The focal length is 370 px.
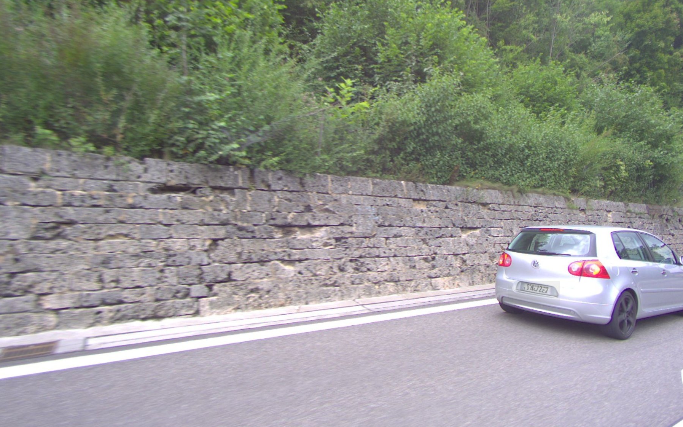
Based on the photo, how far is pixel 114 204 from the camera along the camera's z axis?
5127 millimetres

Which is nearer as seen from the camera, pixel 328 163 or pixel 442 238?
pixel 328 163

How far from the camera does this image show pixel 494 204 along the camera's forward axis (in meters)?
9.64

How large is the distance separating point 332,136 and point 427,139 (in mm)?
2322

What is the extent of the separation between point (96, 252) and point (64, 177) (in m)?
1.05

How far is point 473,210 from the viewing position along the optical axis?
9.14 m

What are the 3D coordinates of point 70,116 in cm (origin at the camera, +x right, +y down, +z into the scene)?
(-392, -135, 540)

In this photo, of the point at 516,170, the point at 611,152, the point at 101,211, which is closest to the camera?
the point at 101,211

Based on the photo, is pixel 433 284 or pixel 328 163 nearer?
pixel 328 163

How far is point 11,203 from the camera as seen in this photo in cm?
457

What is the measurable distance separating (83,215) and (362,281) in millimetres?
4471

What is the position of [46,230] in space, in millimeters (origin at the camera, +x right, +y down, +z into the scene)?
(-3720, 209, 4672)

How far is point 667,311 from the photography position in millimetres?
5804

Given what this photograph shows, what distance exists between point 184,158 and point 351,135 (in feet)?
11.2

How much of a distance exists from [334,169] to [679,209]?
710 inches

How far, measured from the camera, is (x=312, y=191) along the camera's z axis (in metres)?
6.86

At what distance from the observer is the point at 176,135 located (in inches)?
230

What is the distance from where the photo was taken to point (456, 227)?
8674 millimetres

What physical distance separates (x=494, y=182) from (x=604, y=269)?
5.40 meters

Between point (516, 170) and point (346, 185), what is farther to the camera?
point (516, 170)

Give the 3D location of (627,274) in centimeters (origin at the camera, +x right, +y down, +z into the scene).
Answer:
(380, 78, 502)

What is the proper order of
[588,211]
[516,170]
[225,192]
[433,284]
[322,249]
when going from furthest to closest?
[588,211] > [516,170] > [433,284] > [322,249] > [225,192]

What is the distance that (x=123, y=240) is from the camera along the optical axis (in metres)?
5.14
